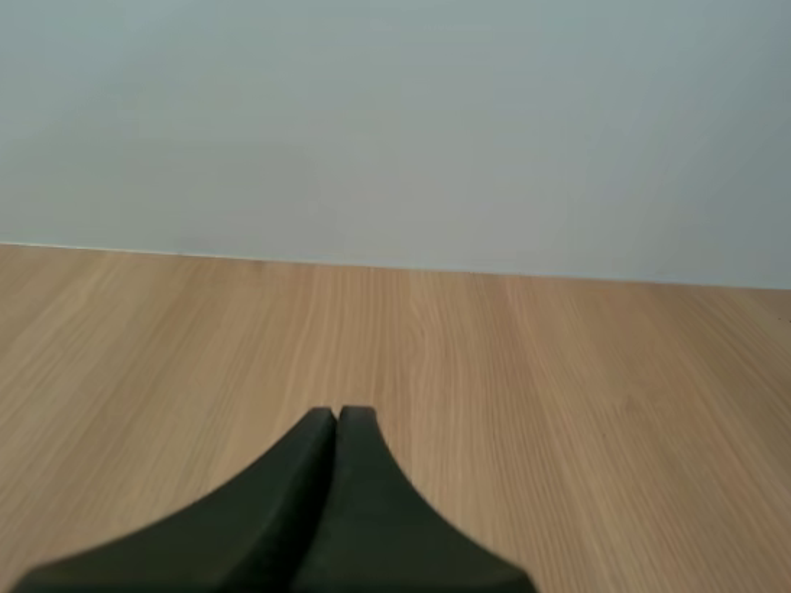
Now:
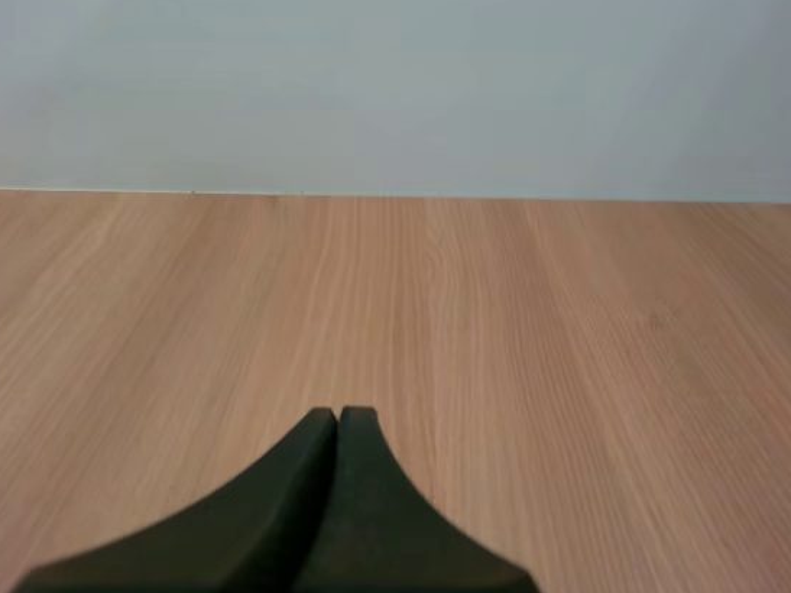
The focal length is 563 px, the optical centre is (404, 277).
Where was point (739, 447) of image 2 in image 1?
[713, 540]
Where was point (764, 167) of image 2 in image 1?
[734, 254]
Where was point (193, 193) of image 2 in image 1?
[180, 254]
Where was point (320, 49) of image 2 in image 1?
[315, 125]
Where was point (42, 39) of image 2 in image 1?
[45, 101]
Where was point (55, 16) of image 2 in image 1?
[60, 81]
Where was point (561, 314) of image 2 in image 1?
[540, 395]
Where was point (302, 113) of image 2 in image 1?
[294, 183]
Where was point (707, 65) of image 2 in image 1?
[681, 159]
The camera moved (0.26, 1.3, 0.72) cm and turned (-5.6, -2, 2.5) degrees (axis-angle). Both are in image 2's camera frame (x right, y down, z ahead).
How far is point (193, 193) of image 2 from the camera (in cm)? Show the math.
Same point in image 1: (180, 254)
Lens distortion: small
Without the rotation = (180, 254) rotated by (5.6, 2, -2.5) degrees = (199, 209)
Disparity in y = 209 - 193 = 16 px
Pixels from centre = 209 - 277 = -68 px
Depth = (focal length * move down - pixels from centre * move ahead) / disparity = (563 * 1.3 - (-68) * 0.72) / 16 = (731.9 - (-48.96)) / 16 = 780.86 / 16 = 48.8 cm
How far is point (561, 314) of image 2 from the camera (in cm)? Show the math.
Same point in image 1: (540, 395)
Lens distortion: small
Without the rotation = (540, 395) rotated by (5.6, 2, -2.5) degrees = (563, 333)
Disparity in y = 333 - 314 = 19 px
Pixels from centre = 333 - 277 = 56 px
Depth = (focal length * move down - pixels from centre * move ahead) / disparity = (563 * 1.3 - 56 * 0.72) / 19 = (731.9 - 40.32) / 19 = 691.58 / 19 = 36.4 cm
